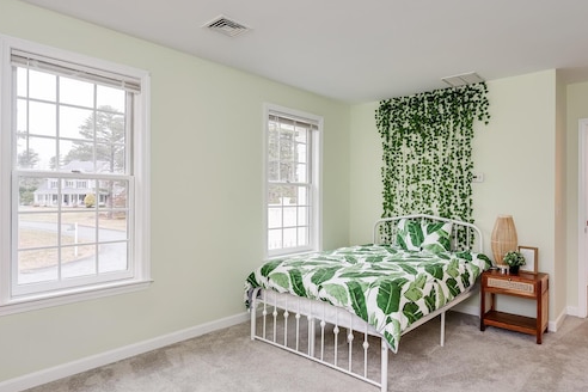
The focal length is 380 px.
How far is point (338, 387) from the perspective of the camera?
254cm

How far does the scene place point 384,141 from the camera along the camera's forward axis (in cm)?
486

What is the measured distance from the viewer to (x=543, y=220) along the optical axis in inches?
140

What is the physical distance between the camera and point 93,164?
121 inches

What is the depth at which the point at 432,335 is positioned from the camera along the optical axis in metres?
3.44

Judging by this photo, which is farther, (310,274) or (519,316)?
(519,316)

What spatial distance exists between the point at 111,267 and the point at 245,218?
1303 millimetres

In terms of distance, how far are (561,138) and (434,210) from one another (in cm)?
152

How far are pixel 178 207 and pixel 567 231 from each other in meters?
4.10

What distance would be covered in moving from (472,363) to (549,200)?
72.5 inches

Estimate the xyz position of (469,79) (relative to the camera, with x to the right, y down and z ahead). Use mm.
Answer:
(1879, -1247, 3871)

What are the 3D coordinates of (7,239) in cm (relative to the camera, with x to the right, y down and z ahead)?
(-185, 29, 262)

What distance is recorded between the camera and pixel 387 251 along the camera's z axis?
13.1 feet

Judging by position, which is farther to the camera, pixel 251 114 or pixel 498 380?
pixel 251 114

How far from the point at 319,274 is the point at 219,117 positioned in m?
1.85

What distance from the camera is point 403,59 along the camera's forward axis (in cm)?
340

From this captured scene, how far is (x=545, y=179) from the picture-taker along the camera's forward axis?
354 centimetres

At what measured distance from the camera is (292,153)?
4560 millimetres

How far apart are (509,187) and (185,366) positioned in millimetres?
3516

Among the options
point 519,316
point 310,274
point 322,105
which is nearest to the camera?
point 310,274

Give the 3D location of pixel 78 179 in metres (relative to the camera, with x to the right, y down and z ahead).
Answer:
(-1.61, -0.12, 2.99)

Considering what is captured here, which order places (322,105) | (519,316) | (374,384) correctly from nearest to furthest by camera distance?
(374,384), (519,316), (322,105)
